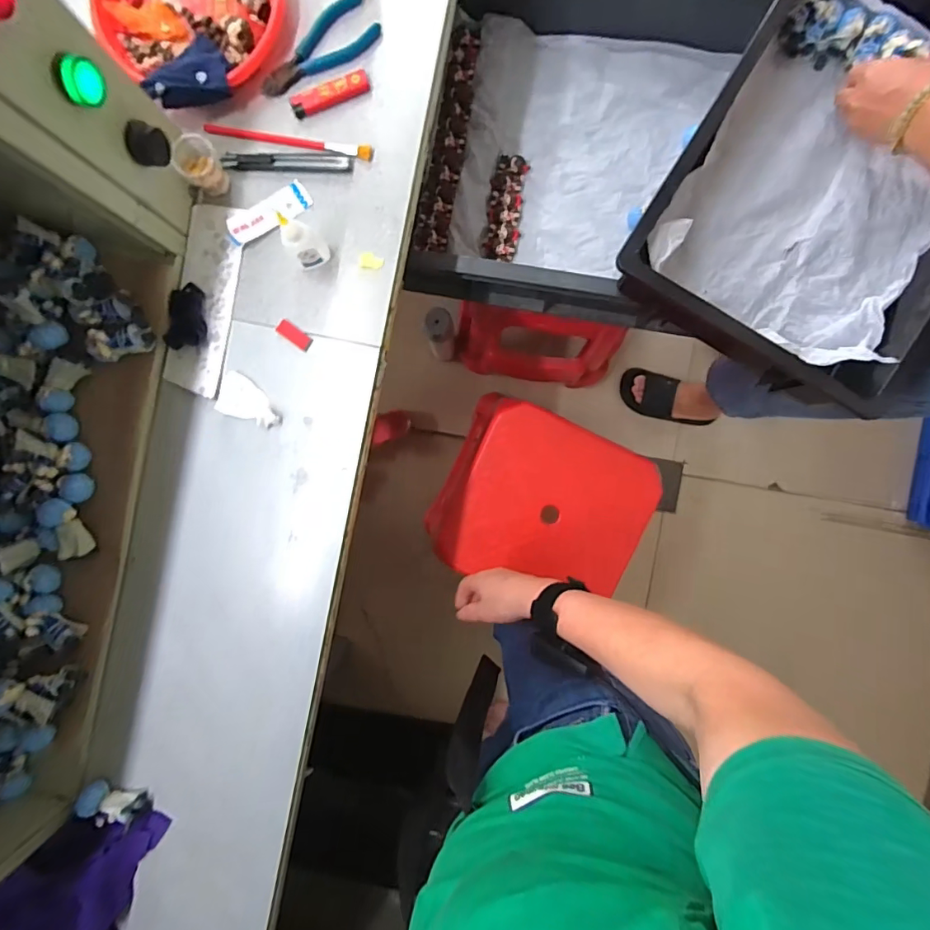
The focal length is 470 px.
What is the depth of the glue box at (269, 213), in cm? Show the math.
Opposite edges: (229, 235), (308, 192)
Actual span across the line of sight ~ 8.6 cm
Apparent span = sqrt((308 - 229)**2 + (235 - 192)**2) = 90 px
Depth = focal length * actual span / apparent span = 470 * 8.6 / 90 = 44.9 cm
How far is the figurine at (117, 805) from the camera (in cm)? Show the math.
Opposite edges: (79, 794), (144, 809)
Actual span across the line of sight ~ 6.5 cm
Apparent span = sqrt((144 - 79)**2 + (809 - 794)**2) = 67 px
Depth = focal length * actual span / apparent span = 470 * 6.5 / 67 = 45.6 cm
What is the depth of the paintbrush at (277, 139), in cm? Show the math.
Opposite edges: (203, 124), (373, 154)
Actual span across the line of sight ~ 16.4 cm
Apparent span = sqrt((373 - 203)**2 + (154 - 124)**2) = 173 px
Depth = focal length * actual span / apparent span = 470 * 16.4 / 173 = 44.6 cm
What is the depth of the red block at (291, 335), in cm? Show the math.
Opposite edges: (277, 324), (310, 347)
Actual span across the line of sight ~ 3.8 cm
Apparent span = sqrt((310 - 277)**2 + (347 - 324)**2) = 40 px
Depth = focal length * actual span / apparent span = 470 * 3.8 / 40 = 44.6 cm
